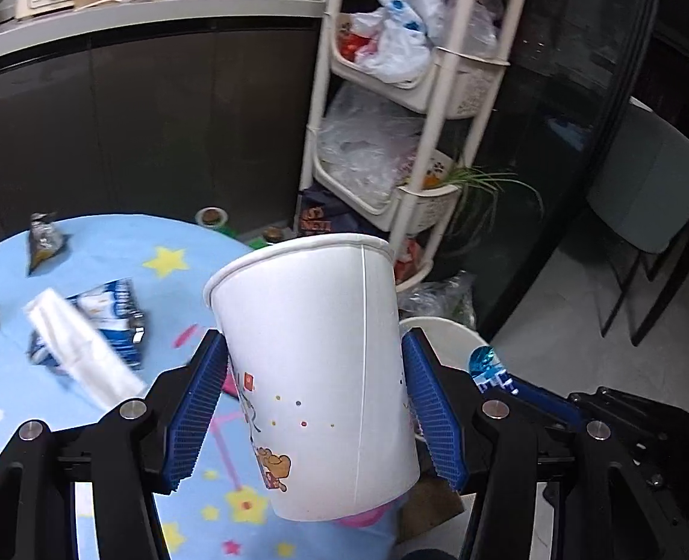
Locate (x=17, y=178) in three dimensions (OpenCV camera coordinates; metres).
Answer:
(-0.732, -0.211, 0.563)

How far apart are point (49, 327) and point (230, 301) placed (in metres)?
0.230

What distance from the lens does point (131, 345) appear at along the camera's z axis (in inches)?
10.73

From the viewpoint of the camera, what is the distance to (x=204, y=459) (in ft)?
0.812

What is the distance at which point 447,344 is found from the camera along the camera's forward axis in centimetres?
55.0

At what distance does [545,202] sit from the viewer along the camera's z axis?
0.721 meters

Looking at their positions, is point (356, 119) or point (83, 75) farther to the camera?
point (356, 119)

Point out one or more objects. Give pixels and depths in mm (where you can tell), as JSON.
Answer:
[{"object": "white paper cup", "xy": [319, 375], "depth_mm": 97}, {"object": "white tissue", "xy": [85, 351], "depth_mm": 239}, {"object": "dark small packet", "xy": [42, 242], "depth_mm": 308}, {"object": "chair", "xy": [645, 193]}, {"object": "dark cabinet counter", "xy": [85, 19], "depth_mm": 457}, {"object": "blue-white packet", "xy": [115, 308], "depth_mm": 261}]

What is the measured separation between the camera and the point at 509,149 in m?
0.751

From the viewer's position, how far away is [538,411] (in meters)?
0.156

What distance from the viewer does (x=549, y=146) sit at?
0.665 meters

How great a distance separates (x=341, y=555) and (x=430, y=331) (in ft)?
1.217

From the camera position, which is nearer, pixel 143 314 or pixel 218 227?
pixel 143 314

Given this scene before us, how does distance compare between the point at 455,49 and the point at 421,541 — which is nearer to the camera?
the point at 455,49

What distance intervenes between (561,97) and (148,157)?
0.962m

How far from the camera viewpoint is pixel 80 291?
0.319m

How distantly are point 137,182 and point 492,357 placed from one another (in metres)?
0.909

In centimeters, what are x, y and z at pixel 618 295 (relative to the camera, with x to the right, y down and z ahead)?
(137.2, 10.8, 147.4)
